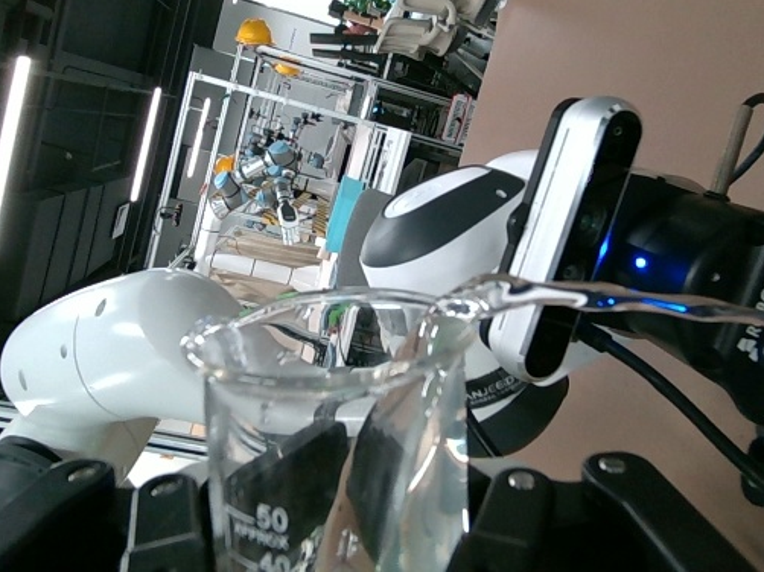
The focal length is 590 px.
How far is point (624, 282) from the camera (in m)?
0.234
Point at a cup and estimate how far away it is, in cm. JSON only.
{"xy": [331, 429], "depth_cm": 9.7}
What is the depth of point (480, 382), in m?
0.320
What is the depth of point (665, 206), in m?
0.235
